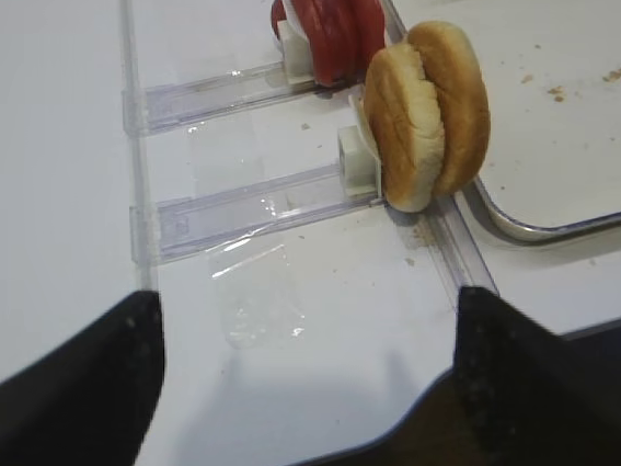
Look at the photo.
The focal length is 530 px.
**Report the point-to-point distance between the spot at pixel (450, 350) and the spot at pixel (108, 261). Give it in inches.**
roughly 7.9 inches

**Range to the spot at pixel (450, 350)? Give it in inches.**
roughly 10.9 inches

**What depth would a depth sensor at the camera report for the spot at pixel (108, 261)? Give it in inches.**
roughly 12.6 inches

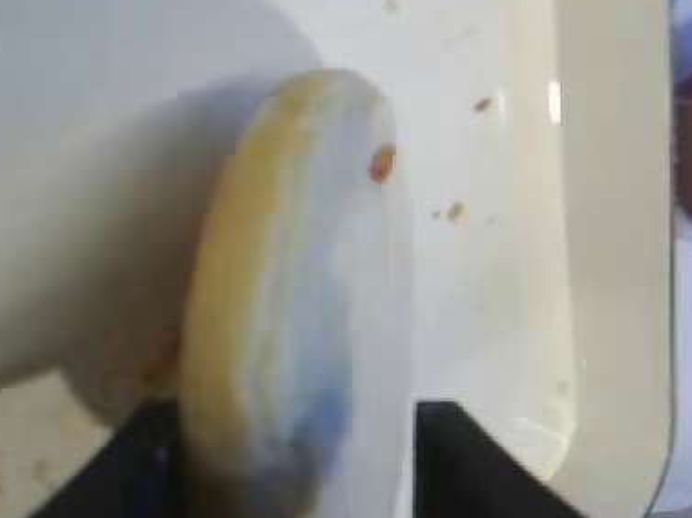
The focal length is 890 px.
**Report the point-to-point distance between the spot at pixel (70, 245) and the spot at pixel (689, 296). Give it in inches.**
roughly 6.5 inches

**Range to the spot at pixel (70, 245)? Give it in inches.**
roughly 5.6 inches

**What depth would a depth sensor at the camera report for the spot at pixel (94, 327)? Give it in inches.**
roughly 5.8 inches

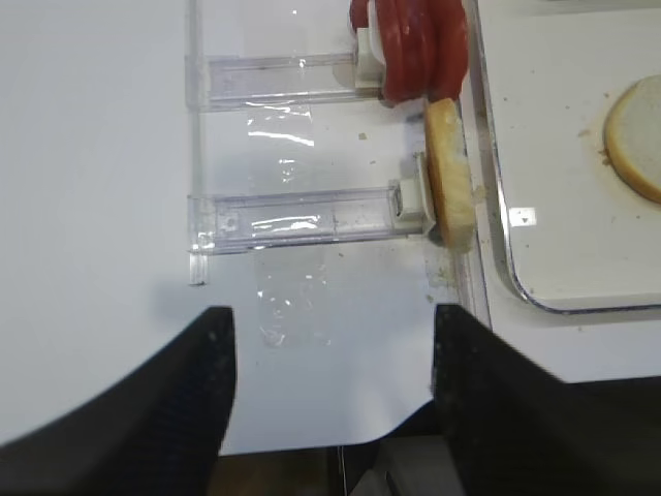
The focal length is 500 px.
**Report the point-to-point distance between the spot at pixel (171, 206) and the spot at pixel (643, 103). Give it in inches.**
roughly 12.7 inches

**Range to the spot at pixel (172, 128)? Give it in inches.**
roughly 13.8 inches

**What depth would a depth sensor at the camera report for the spot at pixel (162, 290)? Give it in inches.**
roughly 12.8 inches

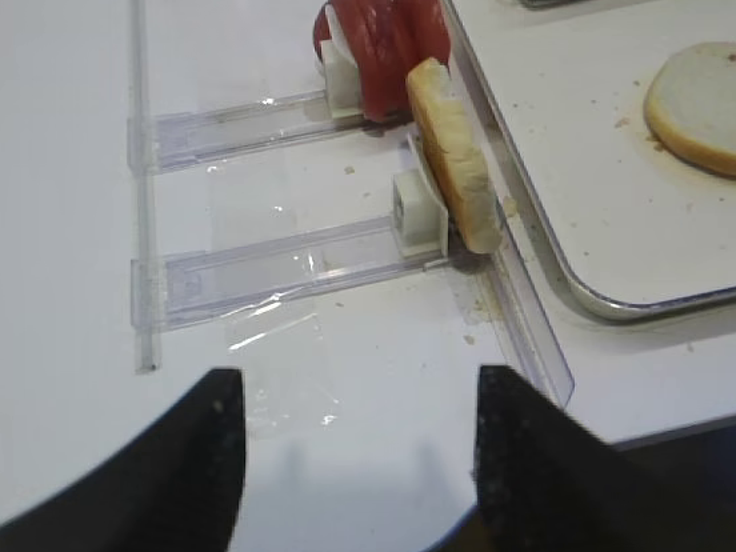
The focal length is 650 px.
**Report the point-to-point distance between the spot at pixel (434, 8) and the spot at pixel (591, 356). Give it in inches.**
roughly 7.3 inches

**Range to the spot at pixel (476, 63)? Give it in inches.**
roughly 15.1 inches

**What depth would a depth sensor at the camera report for the spot at pixel (434, 8)? Give it in inches.**
roughly 12.9 inches

